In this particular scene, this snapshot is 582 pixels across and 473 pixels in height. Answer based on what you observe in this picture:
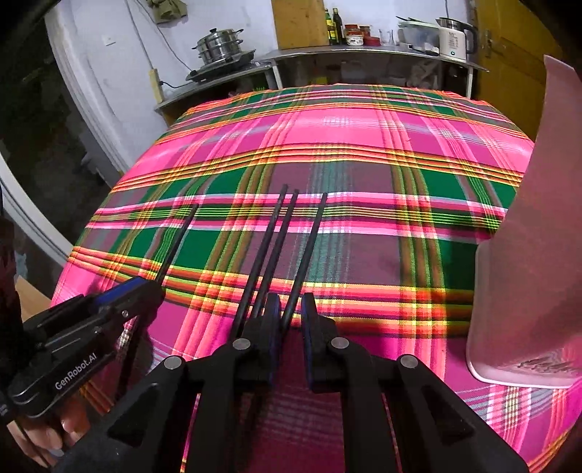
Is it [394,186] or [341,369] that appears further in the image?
[394,186]

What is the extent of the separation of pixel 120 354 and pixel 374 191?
0.795 feet

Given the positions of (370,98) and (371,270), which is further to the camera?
(370,98)

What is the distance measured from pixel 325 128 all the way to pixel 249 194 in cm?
12.3

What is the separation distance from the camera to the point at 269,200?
181 mm

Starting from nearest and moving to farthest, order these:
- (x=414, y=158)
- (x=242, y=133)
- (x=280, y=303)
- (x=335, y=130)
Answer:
(x=280, y=303) < (x=414, y=158) < (x=335, y=130) < (x=242, y=133)

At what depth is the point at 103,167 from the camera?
4.397 ft

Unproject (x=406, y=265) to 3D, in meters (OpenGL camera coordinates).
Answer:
(0.072, -0.013, -0.124)

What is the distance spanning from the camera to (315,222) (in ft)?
0.515

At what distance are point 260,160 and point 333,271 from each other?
5.56 inches

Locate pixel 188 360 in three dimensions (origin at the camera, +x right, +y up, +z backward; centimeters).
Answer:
(-6.4, -7.3, -11.8)

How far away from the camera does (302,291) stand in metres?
0.130

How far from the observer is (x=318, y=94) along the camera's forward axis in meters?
0.323

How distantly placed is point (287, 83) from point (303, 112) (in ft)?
3.346

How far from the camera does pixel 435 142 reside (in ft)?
0.612

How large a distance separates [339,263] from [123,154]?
4.271 ft

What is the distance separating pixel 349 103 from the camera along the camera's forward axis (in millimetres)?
275

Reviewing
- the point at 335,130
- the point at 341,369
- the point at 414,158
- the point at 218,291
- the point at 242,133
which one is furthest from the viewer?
the point at 242,133

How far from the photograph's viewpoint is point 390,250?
5.19 inches

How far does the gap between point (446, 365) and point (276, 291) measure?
0.110m

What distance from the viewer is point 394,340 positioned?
0.101 metres

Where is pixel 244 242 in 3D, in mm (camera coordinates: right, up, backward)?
(-33, 2, -163)

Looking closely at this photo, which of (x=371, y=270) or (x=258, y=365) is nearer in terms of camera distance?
(x=258, y=365)
